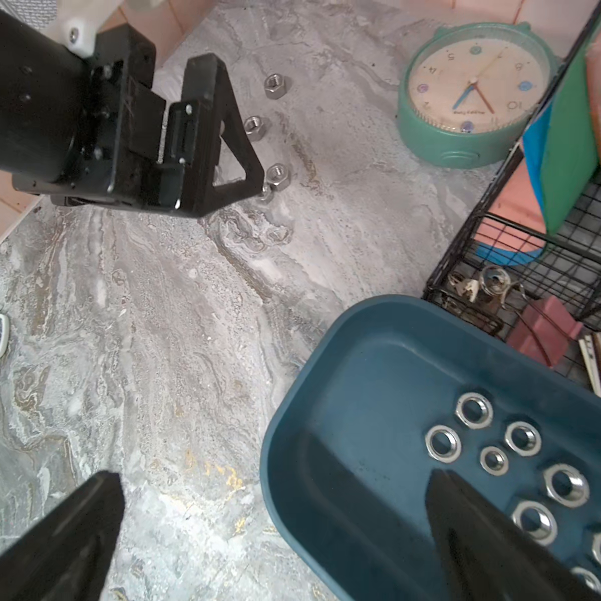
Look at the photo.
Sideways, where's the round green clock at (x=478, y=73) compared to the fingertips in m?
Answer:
right 0.18 metres
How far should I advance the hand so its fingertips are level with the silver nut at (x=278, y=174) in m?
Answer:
approx. 0.32 metres
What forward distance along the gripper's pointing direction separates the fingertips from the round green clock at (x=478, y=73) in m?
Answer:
approx. 0.30 metres
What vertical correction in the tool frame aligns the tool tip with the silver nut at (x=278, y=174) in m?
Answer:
up 0.04 metres
